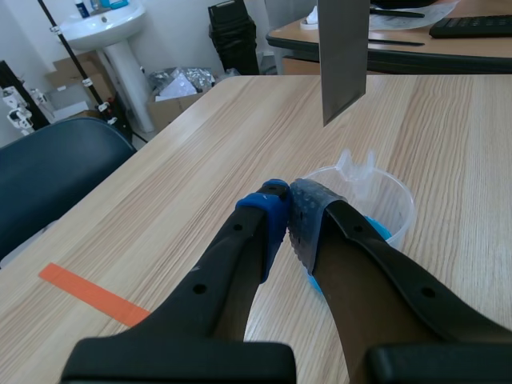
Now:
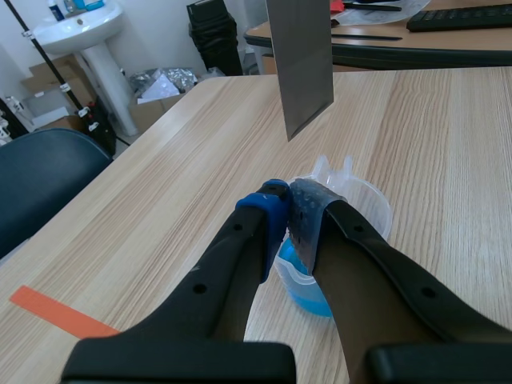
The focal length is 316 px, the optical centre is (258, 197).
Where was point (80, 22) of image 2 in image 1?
[104, 20]
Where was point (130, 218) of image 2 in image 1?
[153, 204]
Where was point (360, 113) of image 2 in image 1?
[380, 114]
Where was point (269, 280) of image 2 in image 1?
[288, 268]
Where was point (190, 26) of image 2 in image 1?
[210, 27]
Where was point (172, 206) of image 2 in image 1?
[194, 195]
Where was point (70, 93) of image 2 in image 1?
[91, 87]
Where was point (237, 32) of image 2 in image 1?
[256, 35]
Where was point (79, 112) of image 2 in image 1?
[99, 106]
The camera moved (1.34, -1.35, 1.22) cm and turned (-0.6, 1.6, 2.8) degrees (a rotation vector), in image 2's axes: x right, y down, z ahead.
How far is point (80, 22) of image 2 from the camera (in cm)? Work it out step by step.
Match in image 1: (104, 20)
Lens distortion: small
Corrected for the turn = (104, 20) rotated by (0.6, -1.6, -2.8) degrees = (83, 21)
Shift in x = 83 - 80 = 3 px, too small to triangulate
Estimated depth: about 188.5 cm
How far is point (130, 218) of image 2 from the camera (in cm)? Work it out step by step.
Match in image 1: (153, 204)
Lens distortion: small
Corrected for the turn = (153, 204) rotated by (0.6, -1.6, -2.8) degrees = (144, 206)
Shift in x = 144 - 130 = 14 px
Pixels from centre = 144 - 258 = -114 px
Depth = (focal length * move right - pixels from centre * move ahead) / shift = (316 * 1.34 - (-114) * 1.22) / 14 = (423.44 - (-139.08)) / 14 = 562.52 / 14 = 40.2 cm
